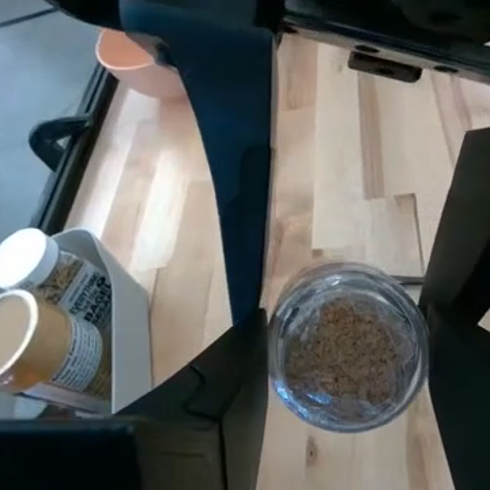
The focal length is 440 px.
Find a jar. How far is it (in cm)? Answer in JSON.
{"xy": [349, 346], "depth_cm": 9.7}
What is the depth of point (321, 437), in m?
0.290
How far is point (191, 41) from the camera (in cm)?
8.3
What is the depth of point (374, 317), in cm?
9.8
